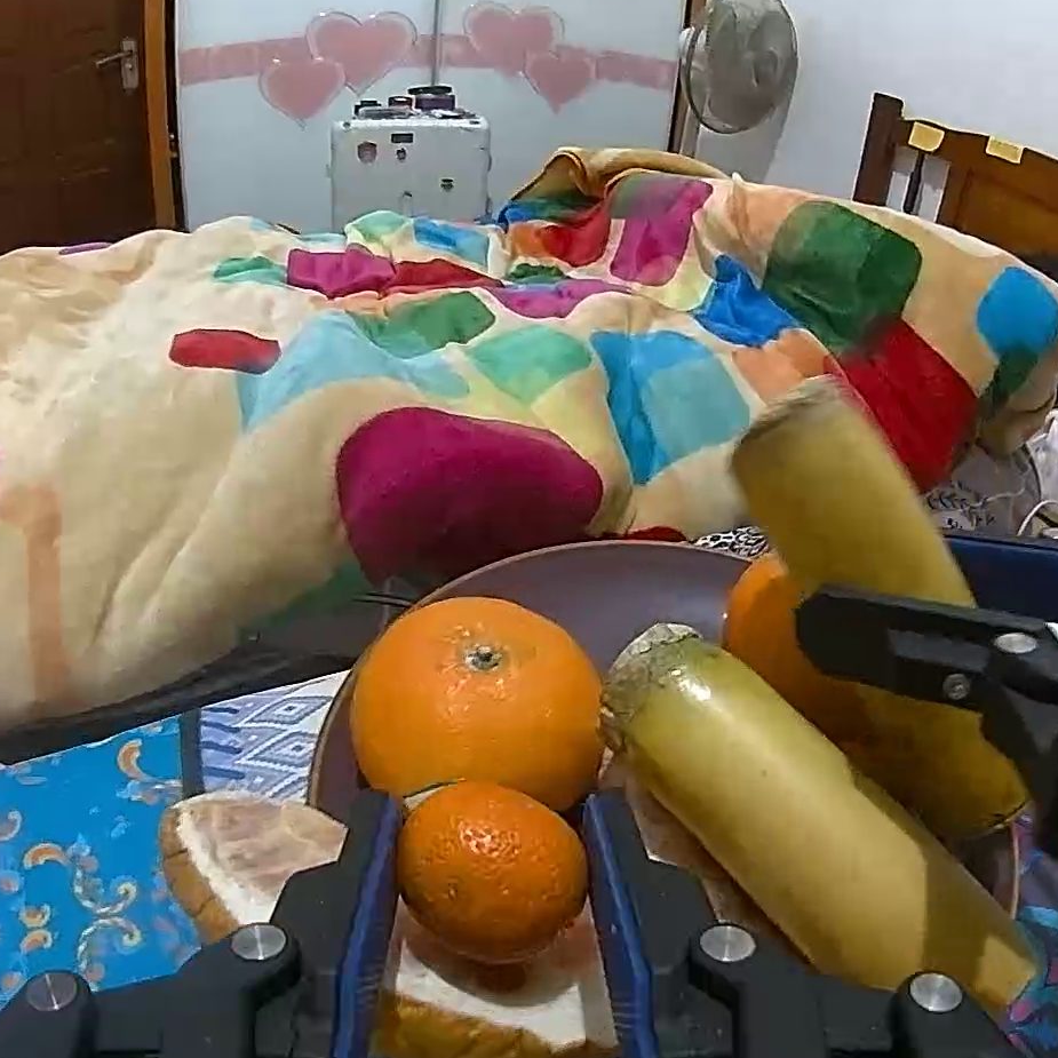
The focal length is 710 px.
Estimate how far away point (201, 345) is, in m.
0.440
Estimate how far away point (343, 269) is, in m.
0.718
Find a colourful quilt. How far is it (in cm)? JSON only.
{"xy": [46, 480], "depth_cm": 33.7}
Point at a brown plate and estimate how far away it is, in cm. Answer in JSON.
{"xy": [605, 594], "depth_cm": 23.0}
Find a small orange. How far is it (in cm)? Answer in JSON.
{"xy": [491, 867], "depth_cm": 10.1}
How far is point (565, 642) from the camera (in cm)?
16.6
